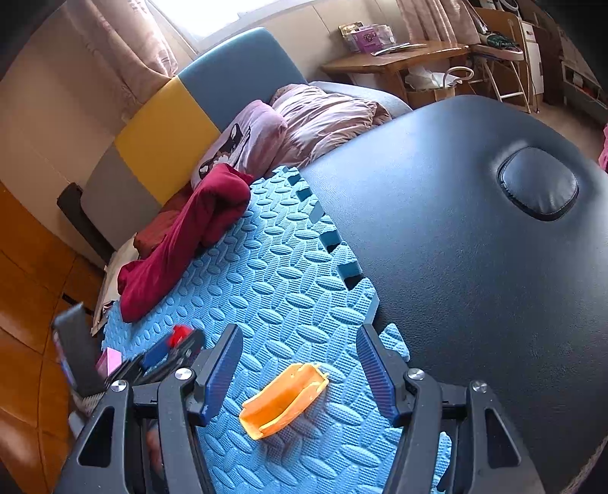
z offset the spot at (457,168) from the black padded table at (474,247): 2.0 in.
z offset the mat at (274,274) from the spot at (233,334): 5.2 in.
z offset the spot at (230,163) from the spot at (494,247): 15.6 in.
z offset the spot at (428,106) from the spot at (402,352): 6.6 in.
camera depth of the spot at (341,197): 10.2 in.
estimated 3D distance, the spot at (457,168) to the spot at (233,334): 10.9 in.
